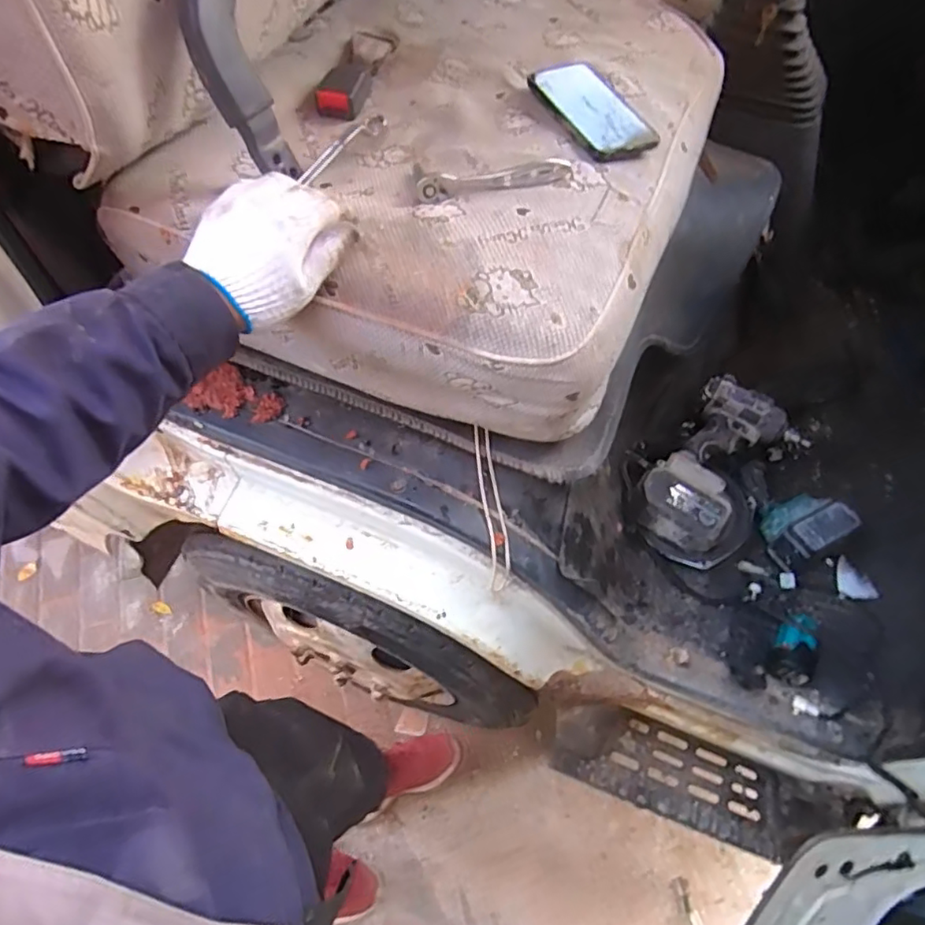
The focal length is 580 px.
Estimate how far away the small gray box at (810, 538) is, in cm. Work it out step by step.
Edges: (769, 556), (852, 509)
Real span ≈ 13.3 cm
Span in pixels = √((852 - 769)² + (556 - 509)²) = 95 px
Distance from the camera = focal length · real span / span in pixels = 580 · 13.3 / 95 = 81.2 cm
